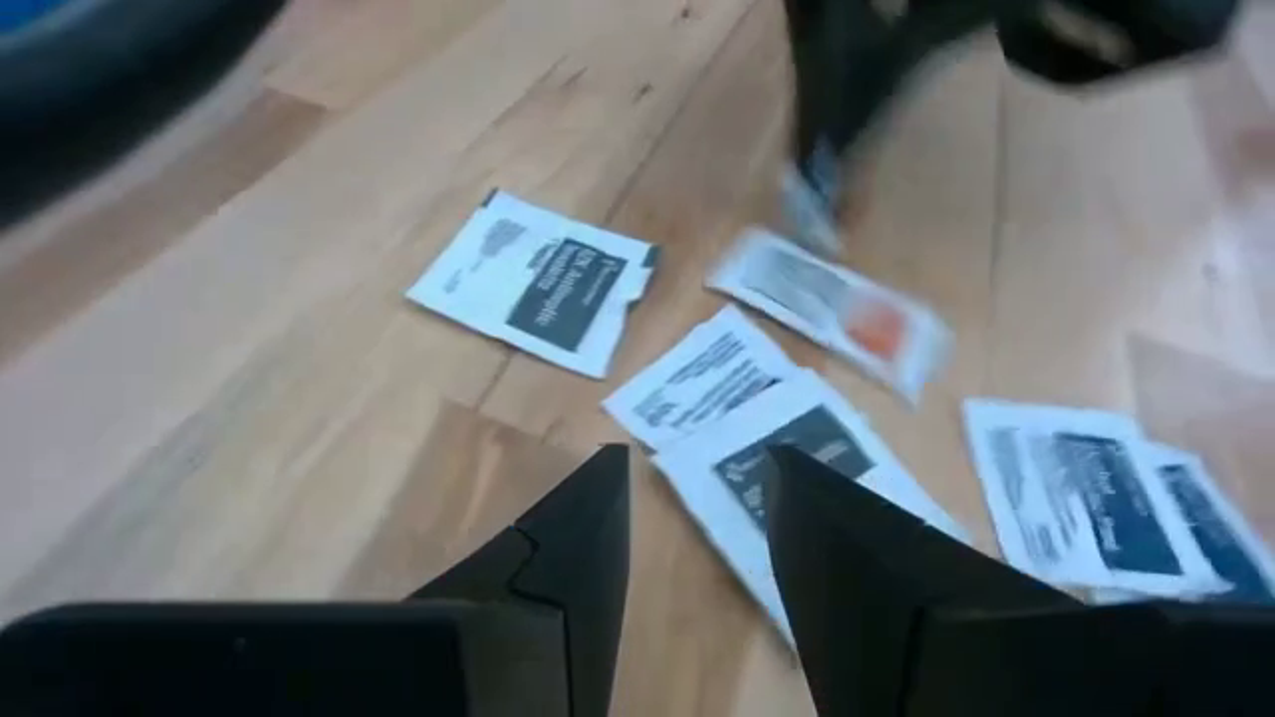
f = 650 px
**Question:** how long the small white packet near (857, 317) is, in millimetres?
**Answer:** I'd put the small white packet near (857, 317) at 69 mm.

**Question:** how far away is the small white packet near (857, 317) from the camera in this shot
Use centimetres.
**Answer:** Around 18.8 cm.

